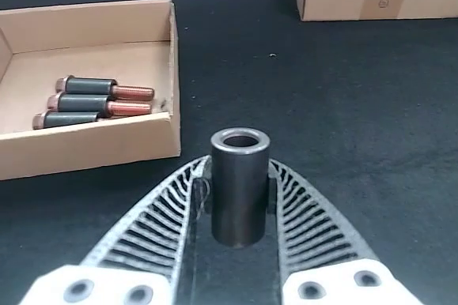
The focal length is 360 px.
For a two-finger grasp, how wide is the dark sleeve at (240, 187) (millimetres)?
19 mm.
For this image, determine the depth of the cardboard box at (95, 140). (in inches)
9.3 in.
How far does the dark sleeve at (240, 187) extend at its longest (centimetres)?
4.1 cm.
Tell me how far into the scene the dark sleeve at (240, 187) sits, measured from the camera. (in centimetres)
11.8 cm.
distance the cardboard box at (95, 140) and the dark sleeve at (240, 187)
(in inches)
6.1 in.
